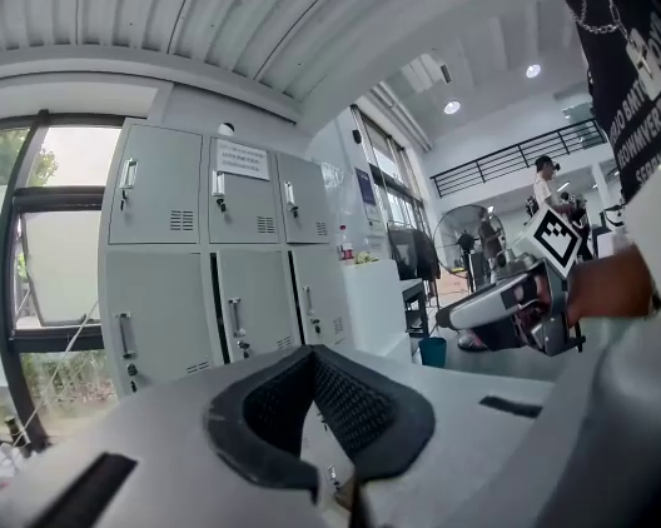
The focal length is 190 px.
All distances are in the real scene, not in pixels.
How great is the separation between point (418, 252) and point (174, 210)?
7.773ft

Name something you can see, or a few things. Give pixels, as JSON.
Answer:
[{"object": "lockers", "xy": [219, 248]}]

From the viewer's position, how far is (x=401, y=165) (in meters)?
4.580

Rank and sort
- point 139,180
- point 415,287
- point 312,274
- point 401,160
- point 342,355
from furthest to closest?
point 401,160
point 415,287
point 312,274
point 139,180
point 342,355

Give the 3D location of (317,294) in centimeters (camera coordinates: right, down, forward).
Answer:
(-5.2, 12.6, 76.5)

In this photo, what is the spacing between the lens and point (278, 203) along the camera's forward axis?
0.723 meters

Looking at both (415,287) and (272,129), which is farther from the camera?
(415,287)

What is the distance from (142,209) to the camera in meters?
0.369

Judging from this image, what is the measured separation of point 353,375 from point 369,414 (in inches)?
0.69

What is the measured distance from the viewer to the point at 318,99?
1.334m

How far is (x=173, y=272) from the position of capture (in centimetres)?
40.7

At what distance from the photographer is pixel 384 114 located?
3.871m

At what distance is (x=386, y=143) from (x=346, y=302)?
5.000 metres

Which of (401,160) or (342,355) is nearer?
(342,355)

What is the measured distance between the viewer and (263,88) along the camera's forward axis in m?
1.165

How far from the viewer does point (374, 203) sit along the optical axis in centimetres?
226.7

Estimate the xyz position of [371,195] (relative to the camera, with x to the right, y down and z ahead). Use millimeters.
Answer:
(514, -838, 2248)

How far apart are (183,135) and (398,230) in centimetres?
228.1
